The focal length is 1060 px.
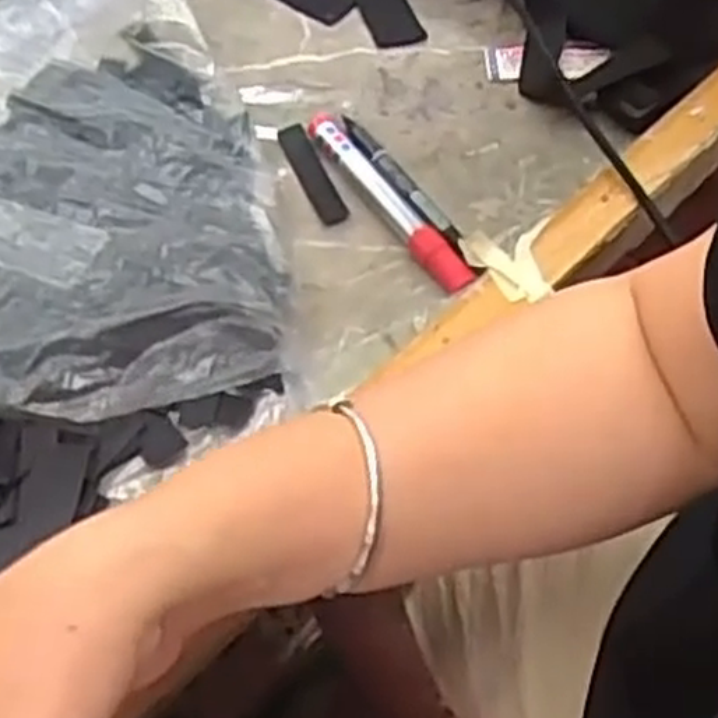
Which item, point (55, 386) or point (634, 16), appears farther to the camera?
point (634, 16)

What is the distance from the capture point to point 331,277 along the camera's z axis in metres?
0.53

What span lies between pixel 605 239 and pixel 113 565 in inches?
11.59

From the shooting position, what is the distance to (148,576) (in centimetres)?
32.0

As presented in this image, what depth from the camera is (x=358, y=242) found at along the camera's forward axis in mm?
547

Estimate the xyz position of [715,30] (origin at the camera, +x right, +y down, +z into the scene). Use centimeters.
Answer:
(21.3, -19.7, 59.5)

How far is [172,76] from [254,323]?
18.3cm

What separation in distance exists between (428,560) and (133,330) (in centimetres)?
18.5

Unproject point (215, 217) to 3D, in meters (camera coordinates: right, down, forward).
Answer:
(-0.067, -0.070, 0.522)

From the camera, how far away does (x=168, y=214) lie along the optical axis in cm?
53.3

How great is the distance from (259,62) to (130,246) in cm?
16.2

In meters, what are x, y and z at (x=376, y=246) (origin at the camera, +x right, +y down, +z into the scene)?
(0.010, -0.058, 0.544)

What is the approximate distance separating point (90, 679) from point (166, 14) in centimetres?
39.4

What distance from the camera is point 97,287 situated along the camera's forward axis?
20.11 inches

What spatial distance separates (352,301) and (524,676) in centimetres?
21.4

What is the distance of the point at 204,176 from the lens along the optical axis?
0.54m

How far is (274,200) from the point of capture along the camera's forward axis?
538 millimetres

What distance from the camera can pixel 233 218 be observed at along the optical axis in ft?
1.70

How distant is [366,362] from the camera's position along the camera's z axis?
499 mm
